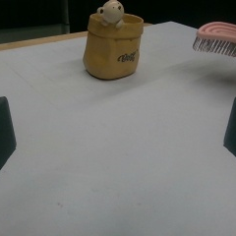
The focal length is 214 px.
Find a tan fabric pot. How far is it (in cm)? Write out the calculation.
Location: (113, 45)
Endpoints: (107, 79), (115, 24)
Size in the image = √((115 - 107)² + (79 - 24)²) = 56 px
Real size ≈ 7.3 cm
Depth = focal length × real size / size in the image = 214 × 7.3 / 56 = 27.9 cm
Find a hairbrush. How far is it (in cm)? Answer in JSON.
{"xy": [232, 43], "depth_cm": 29.4}
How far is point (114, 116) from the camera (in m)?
0.241
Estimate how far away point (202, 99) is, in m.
0.285
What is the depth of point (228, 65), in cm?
40.1
